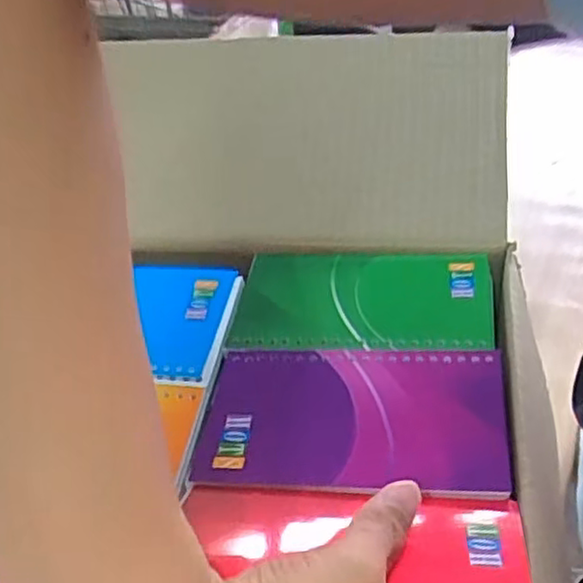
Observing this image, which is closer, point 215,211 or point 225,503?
point 225,503

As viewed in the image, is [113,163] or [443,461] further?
[443,461]

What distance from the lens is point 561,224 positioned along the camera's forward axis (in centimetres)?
89.6

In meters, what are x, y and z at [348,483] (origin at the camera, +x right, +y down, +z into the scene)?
(0.023, 0.076, 0.265)

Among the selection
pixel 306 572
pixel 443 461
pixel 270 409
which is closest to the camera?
pixel 306 572

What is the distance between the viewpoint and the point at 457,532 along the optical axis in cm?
23.7

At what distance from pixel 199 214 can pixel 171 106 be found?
61 millimetres

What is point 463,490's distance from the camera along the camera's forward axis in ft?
0.841

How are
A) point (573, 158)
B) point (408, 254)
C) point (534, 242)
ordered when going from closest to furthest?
point (408, 254) → point (534, 242) → point (573, 158)

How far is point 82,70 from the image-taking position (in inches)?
7.28

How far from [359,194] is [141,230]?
5.05 inches

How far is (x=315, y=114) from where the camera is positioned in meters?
0.394

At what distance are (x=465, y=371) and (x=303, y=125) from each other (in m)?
0.174

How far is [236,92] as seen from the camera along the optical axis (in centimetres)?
38.4

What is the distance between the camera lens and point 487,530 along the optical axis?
237 mm

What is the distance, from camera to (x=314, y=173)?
16.12 inches

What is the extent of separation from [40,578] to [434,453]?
0.523ft

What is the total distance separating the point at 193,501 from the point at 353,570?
0.342 ft

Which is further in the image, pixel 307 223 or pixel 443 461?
pixel 307 223

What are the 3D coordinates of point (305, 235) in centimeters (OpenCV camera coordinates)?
(0.9, -3.1, 40.5)

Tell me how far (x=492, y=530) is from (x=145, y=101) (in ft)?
0.905

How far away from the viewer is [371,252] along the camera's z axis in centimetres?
38.9

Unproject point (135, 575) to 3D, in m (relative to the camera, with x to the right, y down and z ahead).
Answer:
(-0.038, 0.069, 0.164)
